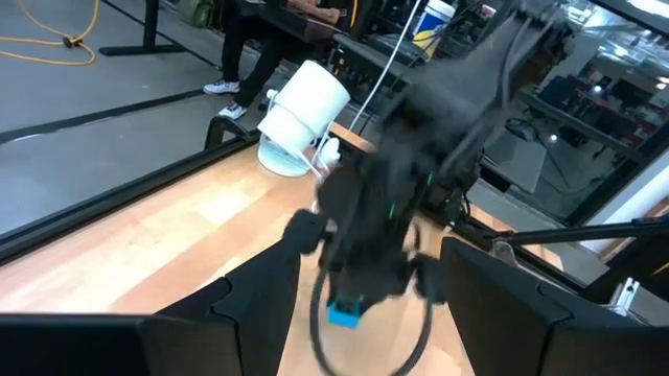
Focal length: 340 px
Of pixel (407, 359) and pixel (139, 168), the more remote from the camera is pixel (139, 168).
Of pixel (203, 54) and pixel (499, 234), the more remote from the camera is pixel (203, 54).
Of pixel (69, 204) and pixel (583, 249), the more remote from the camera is pixel (583, 249).
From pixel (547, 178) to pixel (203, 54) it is 3.5 metres.
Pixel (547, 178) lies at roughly 3.4 metres from the camera.
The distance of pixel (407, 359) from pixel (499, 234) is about 0.4 metres.
